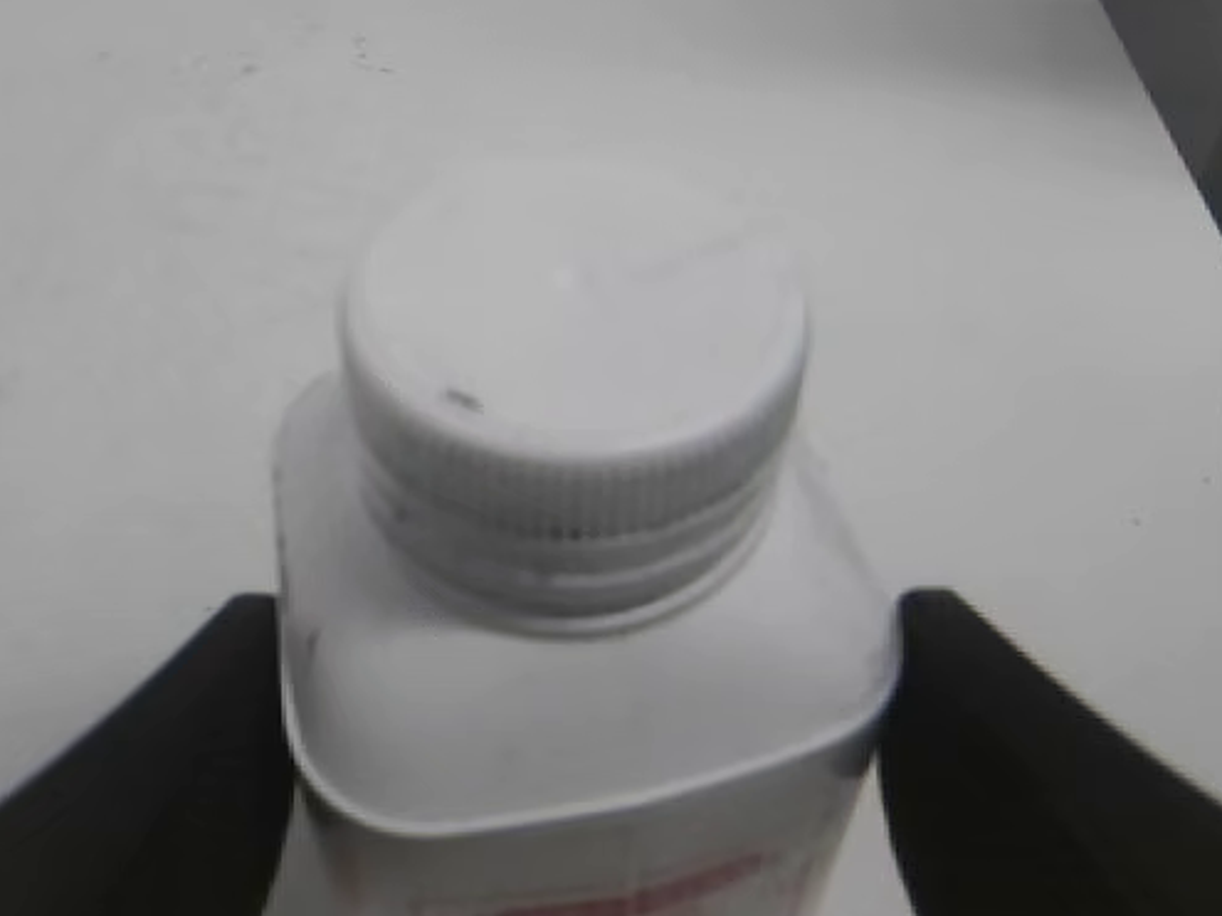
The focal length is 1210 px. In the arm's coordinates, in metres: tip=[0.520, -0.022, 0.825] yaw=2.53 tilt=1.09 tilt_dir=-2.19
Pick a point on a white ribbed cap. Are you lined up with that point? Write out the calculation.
White ribbed cap: at (576, 341)
Spot straight below the gripper: (590, 686)
Gap right in the image ≈ -0.002 m
Gap up in the image ≈ 0.010 m
Image right, in the arm's axes = (cos(yaw), sin(yaw)) = (cos(2.53), sin(2.53)) = (-0.819, 0.574)
Image up, in the arm's axes = (-sin(yaw), cos(yaw)) = (-0.574, -0.819)
Move = gap right * image right + gap up * image up = -0.002 * (-0.819, 0.574) + 0.010 * (-0.574, -0.819) = (-0.004, -0.009) m
New position = tip + move = (0.520, -0.022) + (-0.004, -0.009) = (0.516, -0.031) m
Distance to move = sqrt((-0.004)^2 + (-0.009)^2) = 0.010 m
Lined up (within 0.02 m)? 0.010 < 0.02, so yes
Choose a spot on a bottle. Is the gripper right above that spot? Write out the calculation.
Bottle: at (593, 633)
Spot straight below the gripper: (590, 686)
Gap right in the image ≈ 0.000 m
Gap up in the image ≈ -0.006 m (measured parallel to the ground, though from here the point appears above the landing spot)
Image right, in the arm's axes = (cos(yaw), sin(yaw)) = (cos(2.53), sin(2.53)) = (-0.819, 0.574)
Image up, in the arm's axes = (-sin(yaw), cos(yaw)) = (-0.574, -0.819)
Move = gap right * image right + gap up * image up = 0.000 * (-0.819, 0.574) + (-0.006) * (-0.574, -0.819) = (0.003, 0.005) m
New position = tip + move = (0.520, -0.022) + (0.003, 0.005) = (0.523, -0.017) m
Distance to move = sqrt(0.003^2 + 0.005^2) = 0.006 m
Lined up (within 0.02 m)? 0.006 < 0.02, so yes
